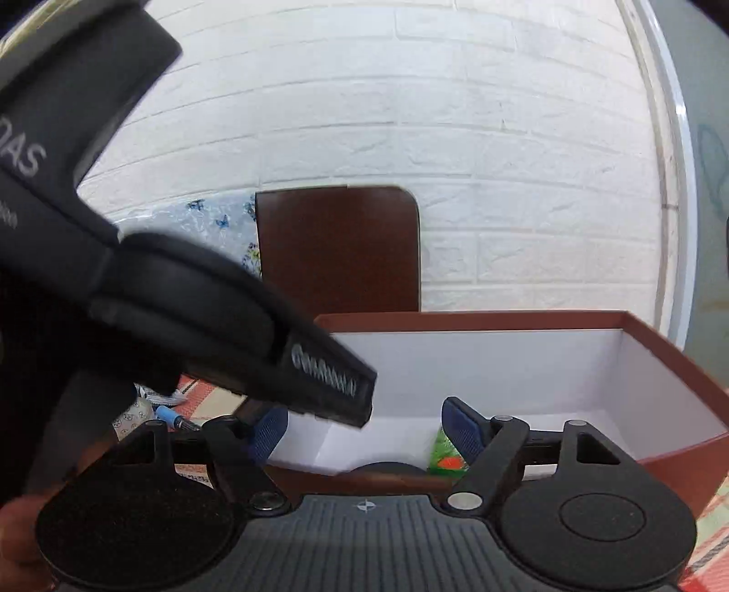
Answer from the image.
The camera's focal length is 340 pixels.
further back: the green carton near (444, 452) or the point at (154, 225) = the point at (154, 225)
d(the point at (154, 225), the green carton near (444, 452)) = 45.4 centimeters
lens-to-point at (306, 293) distance = 41.5 centimeters
